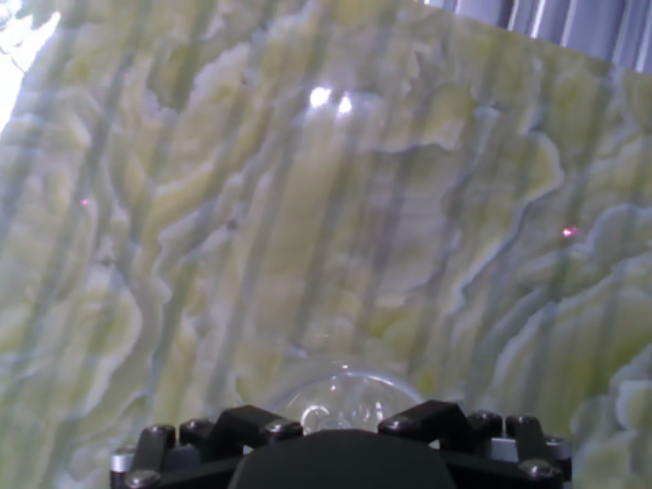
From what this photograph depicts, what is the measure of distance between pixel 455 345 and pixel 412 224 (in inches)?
3.39

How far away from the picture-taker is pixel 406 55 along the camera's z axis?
1.397 feet

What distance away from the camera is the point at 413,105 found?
1.386ft

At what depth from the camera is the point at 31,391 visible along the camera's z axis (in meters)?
0.39

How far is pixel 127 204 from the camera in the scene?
0.41 metres

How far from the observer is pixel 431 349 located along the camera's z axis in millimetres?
406

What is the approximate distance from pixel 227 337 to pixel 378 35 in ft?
0.76

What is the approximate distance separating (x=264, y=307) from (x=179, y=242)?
70mm

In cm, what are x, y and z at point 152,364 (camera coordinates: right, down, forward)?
(-11.0, 7.7, 39.8)

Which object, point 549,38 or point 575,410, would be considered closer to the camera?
point 575,410

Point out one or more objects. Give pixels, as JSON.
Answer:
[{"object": "cup", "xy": [351, 398]}]

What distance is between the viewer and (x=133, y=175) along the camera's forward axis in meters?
0.41

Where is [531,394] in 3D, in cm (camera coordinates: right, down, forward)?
(13.7, 10.0, 40.6)

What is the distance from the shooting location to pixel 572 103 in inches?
16.83

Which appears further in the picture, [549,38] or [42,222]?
[549,38]

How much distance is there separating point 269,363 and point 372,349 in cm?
6.8

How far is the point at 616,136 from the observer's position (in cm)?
42.6
